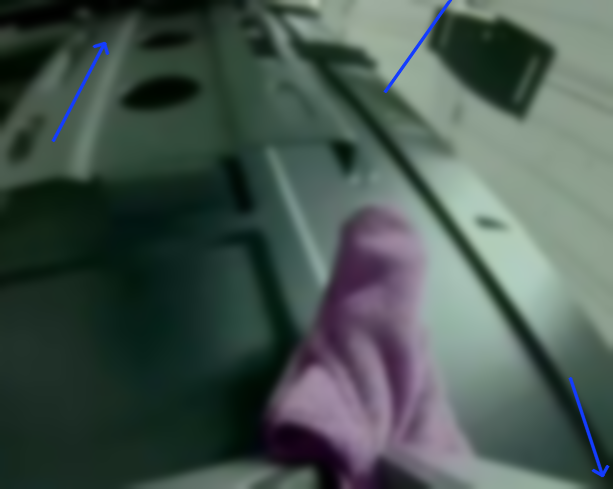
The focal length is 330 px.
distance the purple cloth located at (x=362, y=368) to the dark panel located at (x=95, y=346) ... 12 cm
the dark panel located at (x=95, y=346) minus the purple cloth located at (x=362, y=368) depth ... 3 cm
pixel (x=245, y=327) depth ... 15 cm
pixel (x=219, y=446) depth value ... 12 cm
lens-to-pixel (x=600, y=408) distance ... 15 cm
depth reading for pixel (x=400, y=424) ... 10 cm
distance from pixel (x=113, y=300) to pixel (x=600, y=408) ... 29 cm
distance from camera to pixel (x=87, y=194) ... 19 cm
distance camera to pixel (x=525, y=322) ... 18 cm
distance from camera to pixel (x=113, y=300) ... 15 cm
